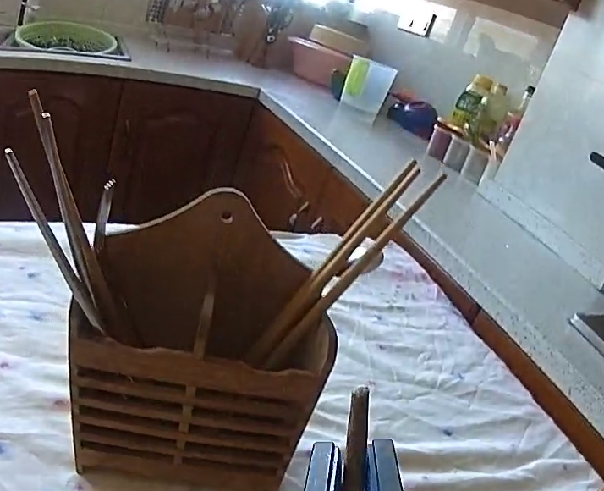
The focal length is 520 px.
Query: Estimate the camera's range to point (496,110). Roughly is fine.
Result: Its depth is about 1263 mm.
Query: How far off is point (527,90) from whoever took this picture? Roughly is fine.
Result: Maybe 1219 mm.
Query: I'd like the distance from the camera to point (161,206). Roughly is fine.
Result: Point (161,206) sits about 1415 mm away.
